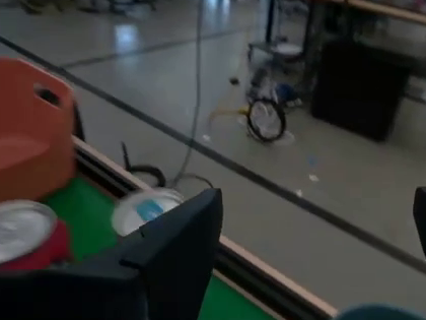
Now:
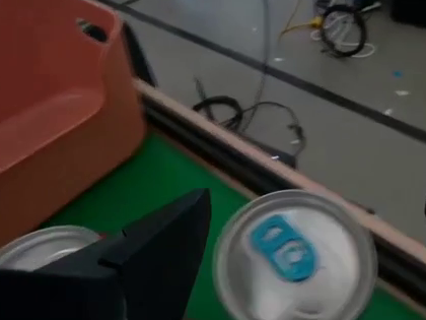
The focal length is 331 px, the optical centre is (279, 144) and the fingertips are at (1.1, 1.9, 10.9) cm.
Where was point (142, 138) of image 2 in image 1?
[69, 177]
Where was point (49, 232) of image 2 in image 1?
[16, 203]
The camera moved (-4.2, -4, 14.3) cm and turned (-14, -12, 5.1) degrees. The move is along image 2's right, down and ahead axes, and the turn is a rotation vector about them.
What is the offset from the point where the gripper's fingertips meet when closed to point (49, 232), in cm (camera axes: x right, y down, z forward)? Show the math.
Same point in image 1: (16, 203)
Lens distortion: small
With the camera's turn undone = (16, 203) rotated by (14, 12, -5.1) degrees = (120, 136)
Disparity in y = 136 - 232 = -96 px
Pixels from centre = 136 - 144 = -8 px
Depth = (focal length * move down - pixels from centre * move ahead) / disparity = (331 * (-4) - (-8) * 14.3) / (-96) = (-1324 - (-114.4)) / (-96) = -1209.6 / (-96) = 12.6 cm
Right of the camera ~ -8.9 cm
Down from the camera ~ 3.4 cm
From the fingertips = (right, down, depth) - fingertips = (-8.9, 3.4, 12.6) - (1.1, 1.9, 10.9) = (-10.0, 1.5, 1.7) cm
Would closing now pinch that exact spot? no
